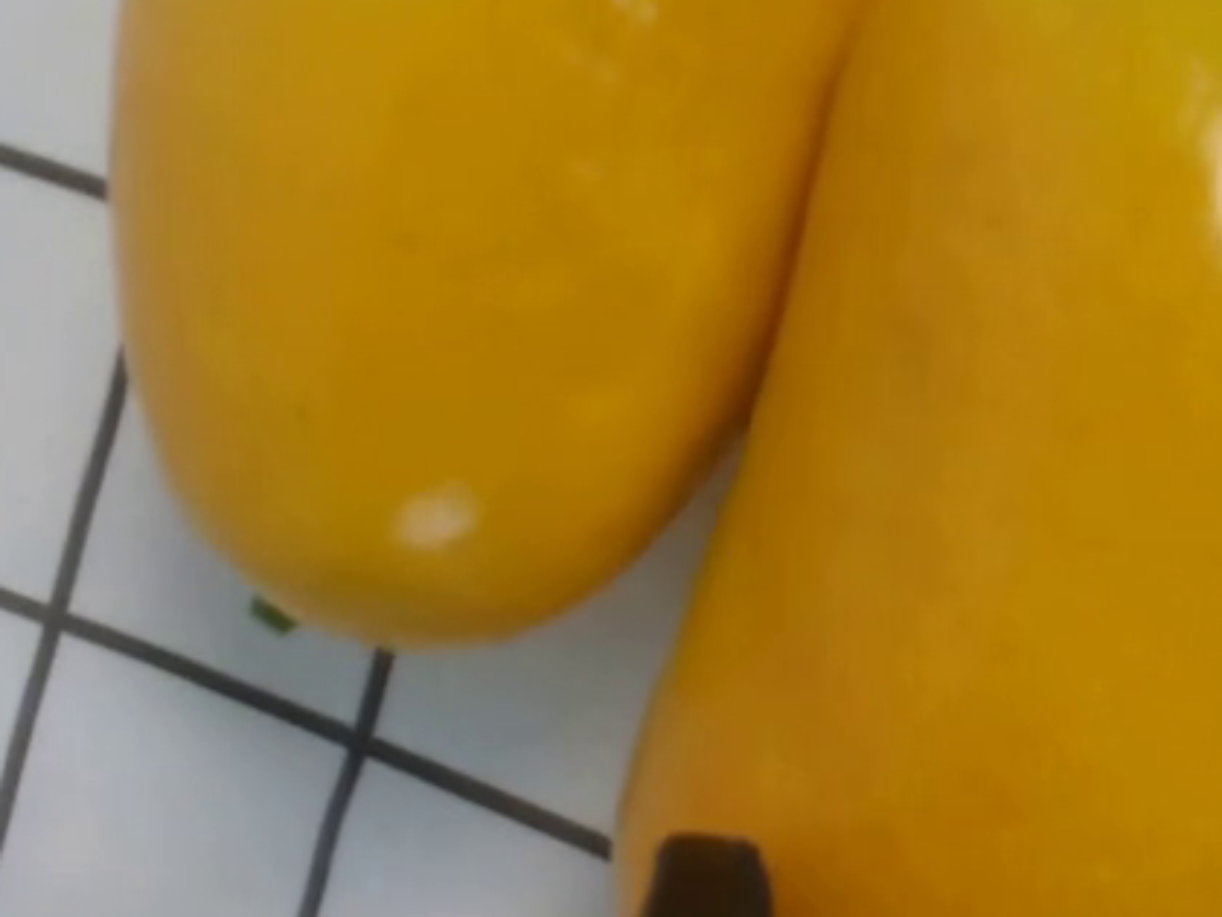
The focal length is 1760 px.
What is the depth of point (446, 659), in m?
0.191
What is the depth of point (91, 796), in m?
0.207
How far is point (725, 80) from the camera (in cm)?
12.4
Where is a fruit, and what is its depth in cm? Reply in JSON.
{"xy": [466, 147], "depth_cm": 12.3}
